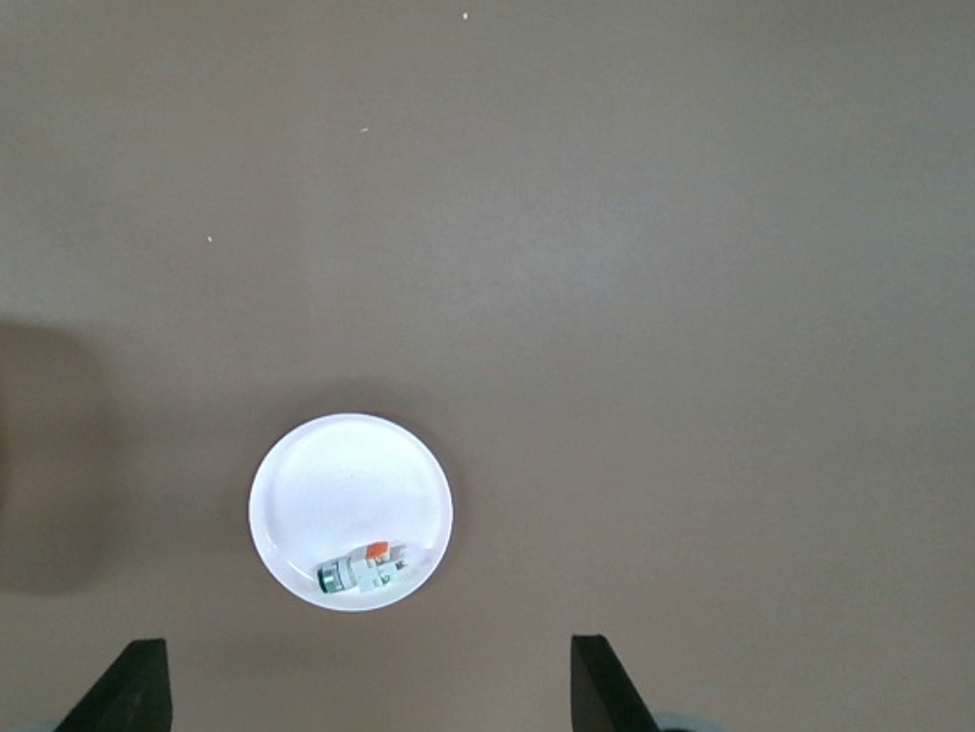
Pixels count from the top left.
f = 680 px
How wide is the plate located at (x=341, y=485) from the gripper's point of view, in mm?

approximately 185 millimetres

